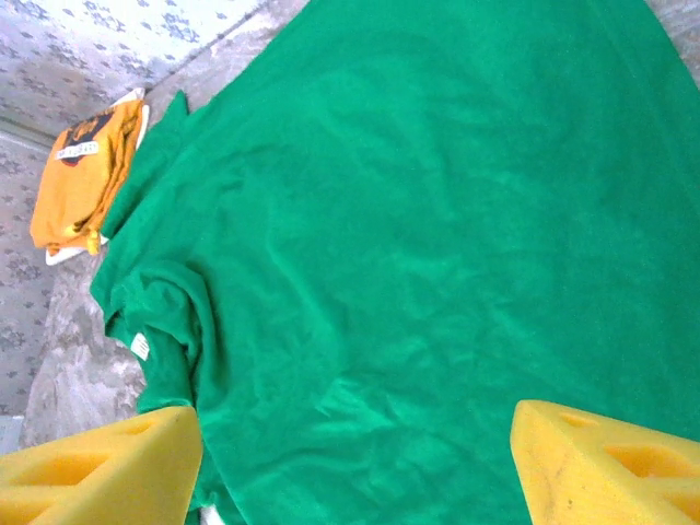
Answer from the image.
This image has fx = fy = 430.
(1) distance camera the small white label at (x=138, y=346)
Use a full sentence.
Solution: The small white label at (x=138, y=346) is at a depth of 18.0 inches.
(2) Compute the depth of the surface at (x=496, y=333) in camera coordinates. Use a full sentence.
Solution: From the viewpoint of this photo, the surface at (x=496, y=333) is 8.9 inches away.
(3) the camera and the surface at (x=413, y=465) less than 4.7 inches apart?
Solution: no
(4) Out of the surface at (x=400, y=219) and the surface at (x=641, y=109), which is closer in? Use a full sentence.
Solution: Measured from the camera, the closer of the surface at (x=400, y=219) and the surface at (x=641, y=109) is the surface at (x=641, y=109).
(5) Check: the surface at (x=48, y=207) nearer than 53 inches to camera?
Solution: yes
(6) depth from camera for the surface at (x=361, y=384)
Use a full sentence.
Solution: The range from the camera to the surface at (x=361, y=384) is 10.7 inches.
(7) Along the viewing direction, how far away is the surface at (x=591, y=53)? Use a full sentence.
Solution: Looking through the camera, the surface at (x=591, y=53) is about 8.9 inches away.
